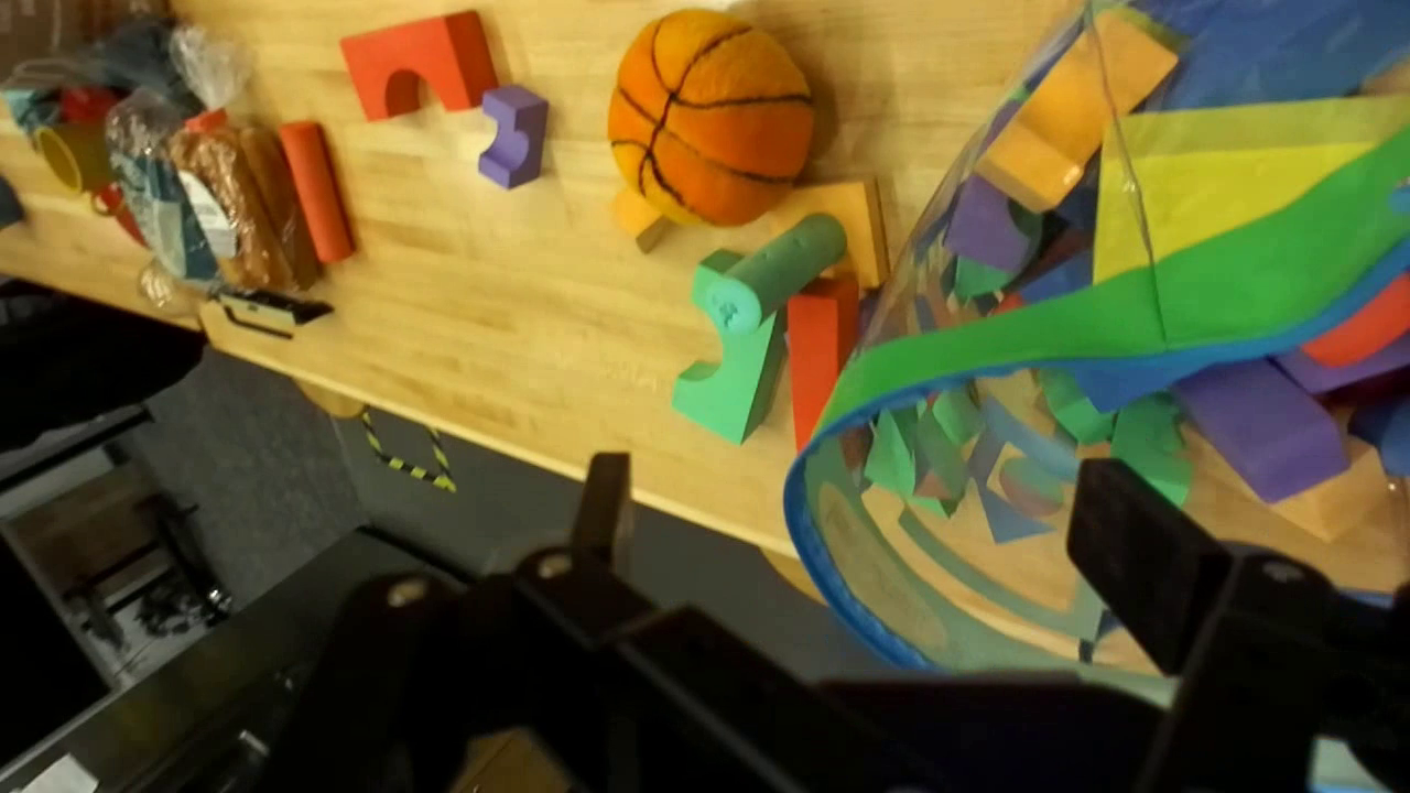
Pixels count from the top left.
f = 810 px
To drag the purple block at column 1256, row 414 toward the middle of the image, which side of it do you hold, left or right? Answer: left
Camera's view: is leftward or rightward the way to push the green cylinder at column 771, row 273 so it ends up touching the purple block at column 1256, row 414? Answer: rightward
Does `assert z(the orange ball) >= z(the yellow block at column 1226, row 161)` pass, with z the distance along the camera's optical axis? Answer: yes
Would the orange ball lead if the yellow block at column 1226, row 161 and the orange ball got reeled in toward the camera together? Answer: no
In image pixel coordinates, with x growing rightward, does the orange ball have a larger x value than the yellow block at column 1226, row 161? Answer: no
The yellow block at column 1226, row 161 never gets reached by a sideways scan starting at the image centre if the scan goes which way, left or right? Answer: left
